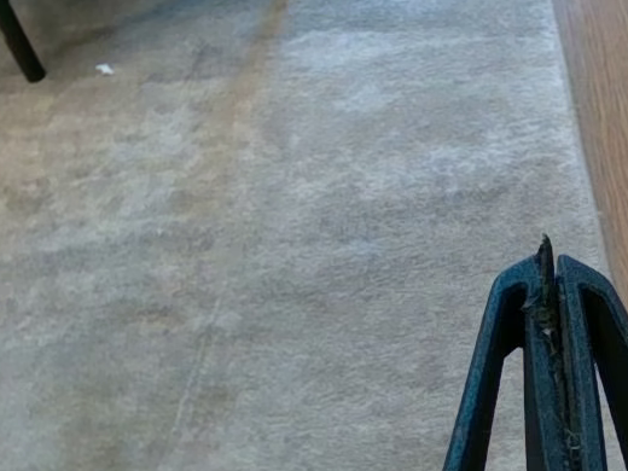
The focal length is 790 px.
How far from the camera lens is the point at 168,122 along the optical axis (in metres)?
1.15

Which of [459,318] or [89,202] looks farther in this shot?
[89,202]

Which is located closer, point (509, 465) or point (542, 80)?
point (509, 465)

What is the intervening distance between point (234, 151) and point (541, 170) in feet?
1.32

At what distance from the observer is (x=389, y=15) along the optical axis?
1.19 meters

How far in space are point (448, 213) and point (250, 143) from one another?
298 millimetres

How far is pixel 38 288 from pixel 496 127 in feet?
1.96

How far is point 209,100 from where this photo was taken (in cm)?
115.9

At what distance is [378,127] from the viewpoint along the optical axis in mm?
1053

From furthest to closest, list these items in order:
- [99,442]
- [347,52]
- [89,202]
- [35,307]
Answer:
[347,52] → [89,202] → [35,307] → [99,442]

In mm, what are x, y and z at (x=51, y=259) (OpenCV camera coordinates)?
(-312, 33, 1044)

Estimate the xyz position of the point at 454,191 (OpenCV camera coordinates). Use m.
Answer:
(0.173, -0.054, 0.957)

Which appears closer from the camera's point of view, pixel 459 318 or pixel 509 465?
pixel 509 465

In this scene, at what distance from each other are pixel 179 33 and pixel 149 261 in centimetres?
42.3

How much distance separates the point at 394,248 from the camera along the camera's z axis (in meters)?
0.93

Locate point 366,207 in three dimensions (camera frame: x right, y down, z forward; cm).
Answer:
(6.7, -3.4, 97.7)

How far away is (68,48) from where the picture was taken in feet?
4.26

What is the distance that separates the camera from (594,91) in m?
1.01

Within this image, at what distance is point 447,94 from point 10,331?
2.004 feet

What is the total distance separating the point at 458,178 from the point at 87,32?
2.161 ft

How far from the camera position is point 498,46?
110.0 centimetres

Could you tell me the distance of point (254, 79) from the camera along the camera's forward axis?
1.17 m

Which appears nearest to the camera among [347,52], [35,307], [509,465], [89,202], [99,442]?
[509,465]
